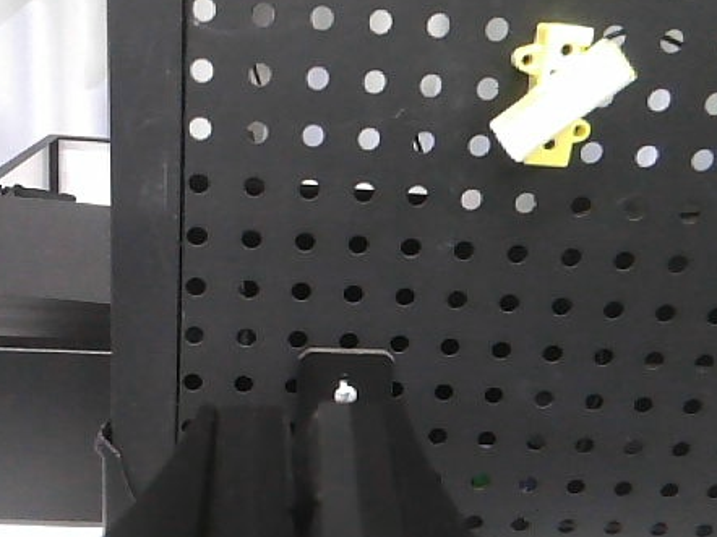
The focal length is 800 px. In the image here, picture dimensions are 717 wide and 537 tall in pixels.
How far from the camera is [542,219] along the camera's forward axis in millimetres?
235

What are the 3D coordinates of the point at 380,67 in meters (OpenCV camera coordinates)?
(0.006, -0.055, 0.217)

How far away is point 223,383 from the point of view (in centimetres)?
24.4

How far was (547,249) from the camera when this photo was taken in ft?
0.783

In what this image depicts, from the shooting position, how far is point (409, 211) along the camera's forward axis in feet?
0.760

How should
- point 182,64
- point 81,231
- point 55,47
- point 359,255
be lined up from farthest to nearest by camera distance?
point 55,47 → point 81,231 → point 359,255 → point 182,64

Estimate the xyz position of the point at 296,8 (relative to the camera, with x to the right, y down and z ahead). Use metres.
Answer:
(-0.016, -0.068, 0.208)

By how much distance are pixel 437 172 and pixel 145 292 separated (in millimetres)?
91

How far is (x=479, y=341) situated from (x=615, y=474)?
0.067 metres

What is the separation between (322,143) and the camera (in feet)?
0.739

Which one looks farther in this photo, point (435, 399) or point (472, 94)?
point (435, 399)

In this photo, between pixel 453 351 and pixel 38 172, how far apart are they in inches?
17.76

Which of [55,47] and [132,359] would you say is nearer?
[132,359]

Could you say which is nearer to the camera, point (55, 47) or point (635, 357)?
point (635, 357)

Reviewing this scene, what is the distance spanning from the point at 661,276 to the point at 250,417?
17.6cm

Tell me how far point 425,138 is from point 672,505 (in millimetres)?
148

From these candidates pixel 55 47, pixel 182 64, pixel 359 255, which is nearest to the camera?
pixel 182 64

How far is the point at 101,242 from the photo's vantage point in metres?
0.286

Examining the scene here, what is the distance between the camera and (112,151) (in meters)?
0.215

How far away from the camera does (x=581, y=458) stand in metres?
0.264

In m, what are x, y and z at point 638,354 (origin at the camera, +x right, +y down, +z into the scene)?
(0.085, 0.026, 0.252)

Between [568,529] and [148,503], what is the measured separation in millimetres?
223

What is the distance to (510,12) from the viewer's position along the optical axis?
0.215m
